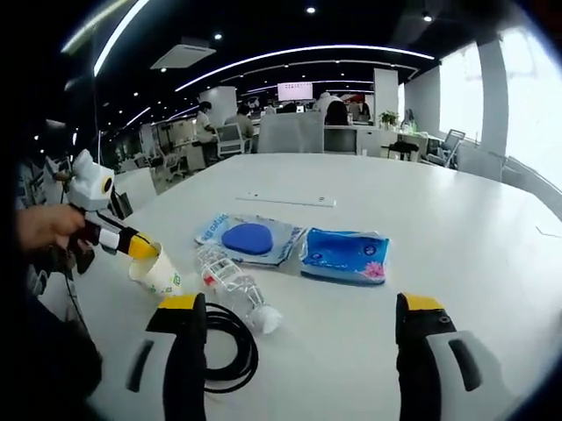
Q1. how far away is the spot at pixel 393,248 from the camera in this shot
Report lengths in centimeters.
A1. ~33 cm

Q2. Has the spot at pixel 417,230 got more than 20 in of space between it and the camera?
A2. No

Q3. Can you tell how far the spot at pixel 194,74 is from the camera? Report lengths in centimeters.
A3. ~319 cm

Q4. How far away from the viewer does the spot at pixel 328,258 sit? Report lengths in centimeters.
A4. ~29 cm

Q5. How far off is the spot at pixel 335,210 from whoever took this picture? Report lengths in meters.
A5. ~0.47 m

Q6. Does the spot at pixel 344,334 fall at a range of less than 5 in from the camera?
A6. No

